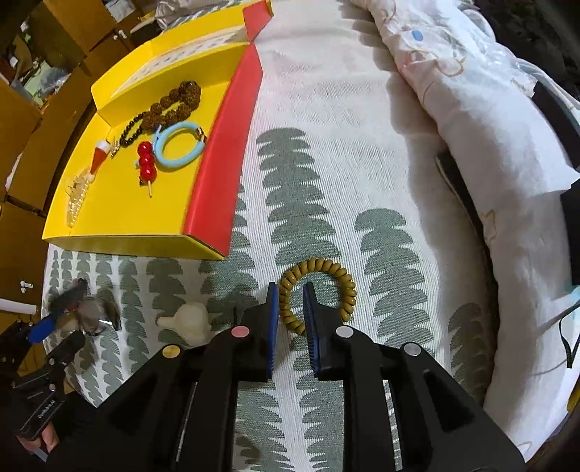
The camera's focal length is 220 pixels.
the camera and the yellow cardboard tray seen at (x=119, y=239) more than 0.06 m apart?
Yes
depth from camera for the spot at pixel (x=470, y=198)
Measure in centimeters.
16.6 cm
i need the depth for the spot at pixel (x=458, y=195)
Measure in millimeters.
171 mm
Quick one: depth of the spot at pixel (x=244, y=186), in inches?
7.5 in
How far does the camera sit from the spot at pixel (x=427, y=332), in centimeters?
13.9 cm
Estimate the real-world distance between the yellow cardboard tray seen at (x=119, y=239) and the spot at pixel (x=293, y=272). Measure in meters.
0.138 m
